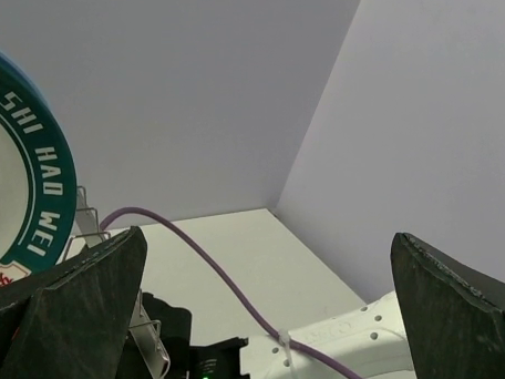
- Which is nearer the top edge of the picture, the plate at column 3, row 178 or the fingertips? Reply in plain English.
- The plate at column 3, row 178 is nearer the top of the picture than the fingertips.
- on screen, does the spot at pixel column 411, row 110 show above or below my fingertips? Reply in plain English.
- The spot at pixel column 411, row 110 appears above the fingertips in the shot.
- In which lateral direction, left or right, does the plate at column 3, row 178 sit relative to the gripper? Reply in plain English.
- I'm going with left.
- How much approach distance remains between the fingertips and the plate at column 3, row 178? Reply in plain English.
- About 9.8cm along the axis.
